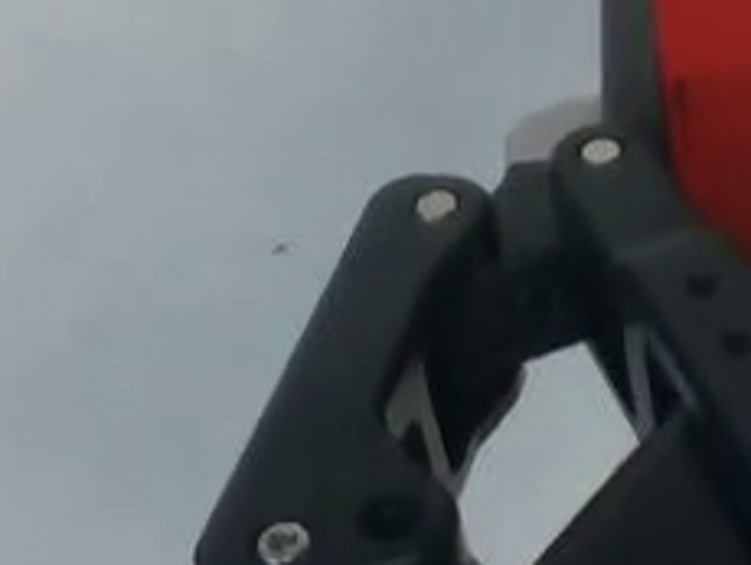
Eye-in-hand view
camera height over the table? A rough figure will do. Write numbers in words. Fourteen inches
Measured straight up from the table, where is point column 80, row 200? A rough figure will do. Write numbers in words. Zero inches
